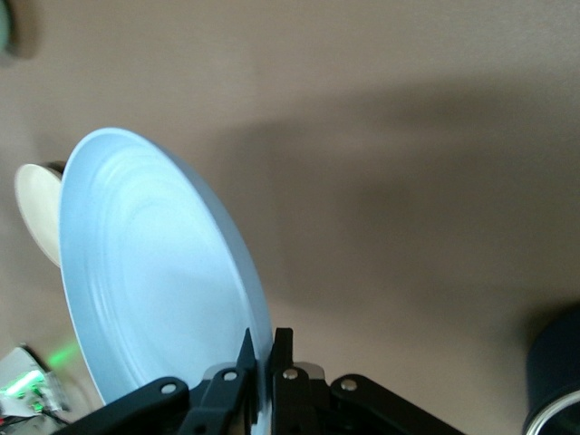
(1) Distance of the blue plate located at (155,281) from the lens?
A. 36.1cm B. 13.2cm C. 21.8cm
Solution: C
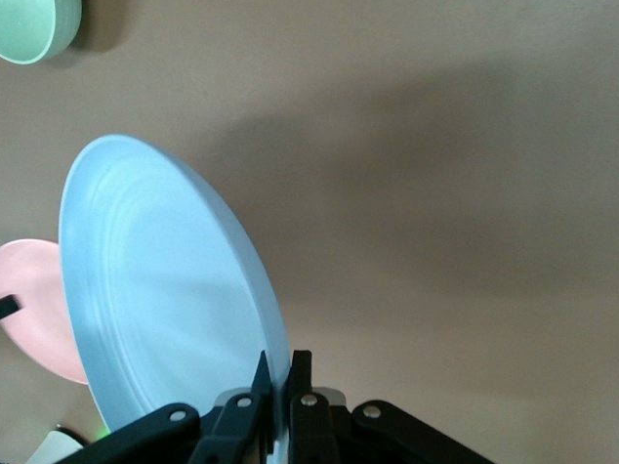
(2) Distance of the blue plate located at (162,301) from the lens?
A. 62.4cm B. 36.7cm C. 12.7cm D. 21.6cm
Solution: D
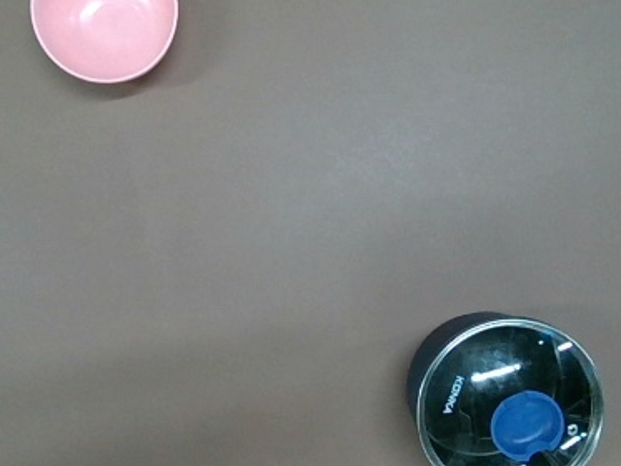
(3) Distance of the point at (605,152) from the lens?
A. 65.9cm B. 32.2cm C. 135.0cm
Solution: A
